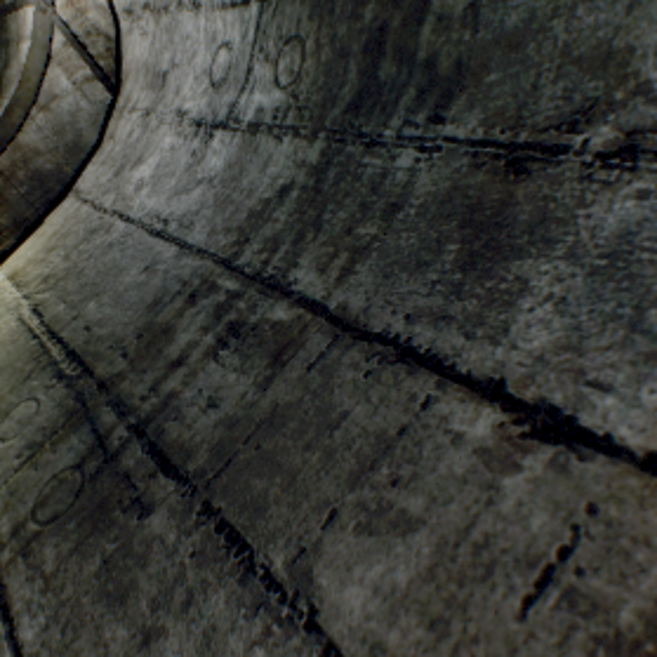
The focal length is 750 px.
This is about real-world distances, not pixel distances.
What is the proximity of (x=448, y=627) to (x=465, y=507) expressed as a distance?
127 millimetres

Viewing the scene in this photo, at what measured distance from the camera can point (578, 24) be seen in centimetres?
106

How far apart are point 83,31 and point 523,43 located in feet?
9.69

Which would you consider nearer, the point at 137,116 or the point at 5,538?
the point at 5,538

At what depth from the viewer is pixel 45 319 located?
1.80m

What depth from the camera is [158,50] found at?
224 centimetres

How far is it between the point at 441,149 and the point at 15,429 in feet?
3.28

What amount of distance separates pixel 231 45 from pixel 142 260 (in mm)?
608

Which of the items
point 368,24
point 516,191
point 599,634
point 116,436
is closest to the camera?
point 599,634

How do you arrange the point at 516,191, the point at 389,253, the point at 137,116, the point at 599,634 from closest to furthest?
the point at 599,634
the point at 516,191
the point at 389,253
the point at 137,116

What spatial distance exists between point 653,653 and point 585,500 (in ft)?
0.49

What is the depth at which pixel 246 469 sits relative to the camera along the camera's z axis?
1073 mm

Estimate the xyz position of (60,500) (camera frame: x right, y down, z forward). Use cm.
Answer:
(-46, 29, 125)

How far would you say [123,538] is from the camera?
1.10 m

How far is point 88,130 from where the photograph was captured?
390cm

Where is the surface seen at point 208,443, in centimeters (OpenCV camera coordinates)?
(-19, 17, 115)

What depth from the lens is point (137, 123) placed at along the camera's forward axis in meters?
2.23

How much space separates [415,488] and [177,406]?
0.50 meters

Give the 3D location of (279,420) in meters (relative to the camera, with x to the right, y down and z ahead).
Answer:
(-0.08, 0.13, 1.10)

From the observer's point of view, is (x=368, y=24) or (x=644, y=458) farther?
(x=368, y=24)

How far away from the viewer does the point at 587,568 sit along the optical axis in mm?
751

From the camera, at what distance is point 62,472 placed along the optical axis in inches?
51.2

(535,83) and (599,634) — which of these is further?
(535,83)
